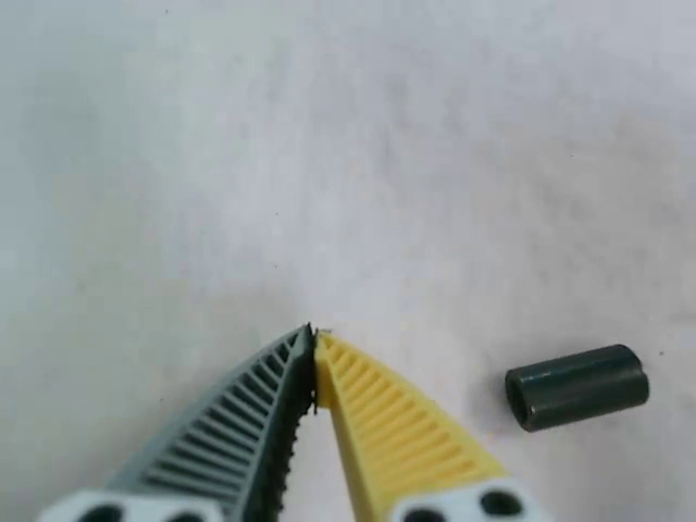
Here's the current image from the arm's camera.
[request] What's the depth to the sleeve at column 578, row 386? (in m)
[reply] 0.135 m
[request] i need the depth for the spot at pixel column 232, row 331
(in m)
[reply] 0.155 m
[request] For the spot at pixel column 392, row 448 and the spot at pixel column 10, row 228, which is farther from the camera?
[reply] The spot at pixel column 10, row 228
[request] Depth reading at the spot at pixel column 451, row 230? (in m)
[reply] 0.158 m
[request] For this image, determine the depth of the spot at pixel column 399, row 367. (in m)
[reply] 0.149 m
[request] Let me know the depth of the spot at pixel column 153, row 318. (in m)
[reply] 0.158 m
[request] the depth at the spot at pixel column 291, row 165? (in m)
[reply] 0.167 m
